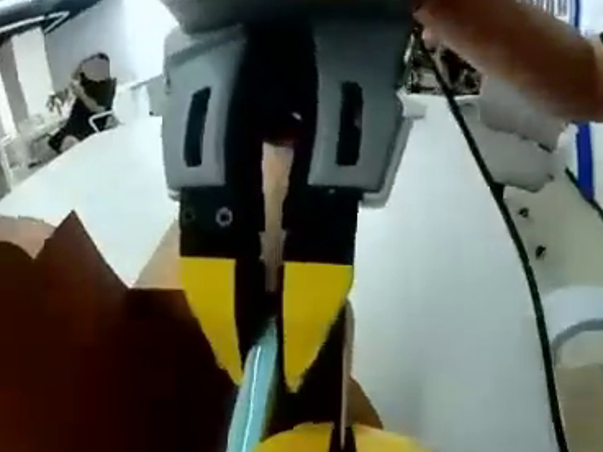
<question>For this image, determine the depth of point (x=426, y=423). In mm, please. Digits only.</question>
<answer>165</answer>
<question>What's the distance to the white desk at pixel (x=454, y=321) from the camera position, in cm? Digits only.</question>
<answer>22.4</answer>
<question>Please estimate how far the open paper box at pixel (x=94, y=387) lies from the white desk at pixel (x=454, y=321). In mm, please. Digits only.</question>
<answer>226</answer>
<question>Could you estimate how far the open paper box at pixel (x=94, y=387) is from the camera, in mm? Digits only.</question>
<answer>106</answer>
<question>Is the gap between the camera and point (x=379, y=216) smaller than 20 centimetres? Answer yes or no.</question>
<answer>no</answer>
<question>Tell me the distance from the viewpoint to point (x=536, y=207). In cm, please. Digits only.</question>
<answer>164.3</answer>
